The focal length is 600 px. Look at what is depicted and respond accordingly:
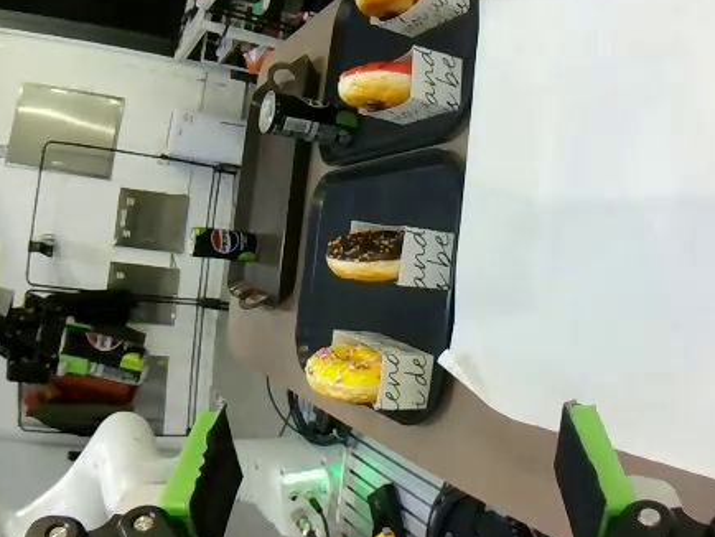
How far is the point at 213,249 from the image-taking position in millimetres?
973

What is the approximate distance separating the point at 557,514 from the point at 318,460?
26.57 inches

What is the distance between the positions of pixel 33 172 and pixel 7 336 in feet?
11.43

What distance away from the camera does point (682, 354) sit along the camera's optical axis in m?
0.31

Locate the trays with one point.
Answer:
[364, 315]

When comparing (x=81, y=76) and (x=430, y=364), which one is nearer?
(x=430, y=364)

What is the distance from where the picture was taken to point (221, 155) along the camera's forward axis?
3876 mm

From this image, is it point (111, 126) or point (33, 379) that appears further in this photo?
point (111, 126)

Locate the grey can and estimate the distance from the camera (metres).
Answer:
(299, 122), 0.682 metres

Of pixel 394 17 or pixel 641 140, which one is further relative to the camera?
pixel 394 17

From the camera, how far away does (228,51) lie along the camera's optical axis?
2.84 metres

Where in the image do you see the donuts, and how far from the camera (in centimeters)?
[348, 373], 55.4 centimeters

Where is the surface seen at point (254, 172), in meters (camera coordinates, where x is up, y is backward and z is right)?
(0.179, -1.093, -0.193)

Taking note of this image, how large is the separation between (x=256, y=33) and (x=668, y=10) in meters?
2.44

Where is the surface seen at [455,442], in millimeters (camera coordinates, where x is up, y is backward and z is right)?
(-153, -505, 85)

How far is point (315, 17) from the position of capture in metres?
0.92

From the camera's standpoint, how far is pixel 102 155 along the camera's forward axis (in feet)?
12.26

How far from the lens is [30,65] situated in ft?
11.40

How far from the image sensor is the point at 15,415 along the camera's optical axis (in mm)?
3612

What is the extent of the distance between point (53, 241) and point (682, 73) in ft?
13.05
